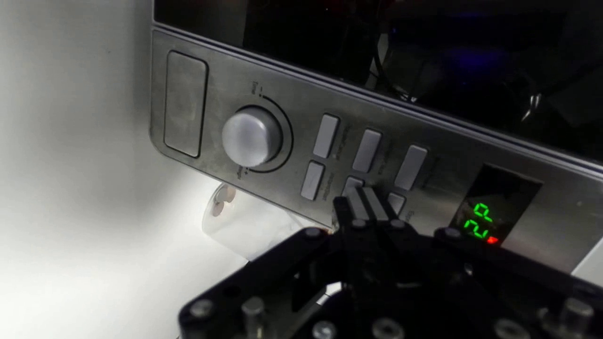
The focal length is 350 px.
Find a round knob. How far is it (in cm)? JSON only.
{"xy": [252, 137], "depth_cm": 18.6}
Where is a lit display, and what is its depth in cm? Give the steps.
Position in the image: (494, 203)
Opposite edges: (469, 190), (518, 218)
Span in pixels = √((518 - 469)² + (218 - 190)²) = 56 px
Actual span ≈ 2.5 cm
Depth = focal length × actual span / span in pixels = 350 × 2.5 / 56 = 15.6 cm
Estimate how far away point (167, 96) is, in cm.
21.4
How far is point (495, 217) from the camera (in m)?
0.163
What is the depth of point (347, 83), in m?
0.167
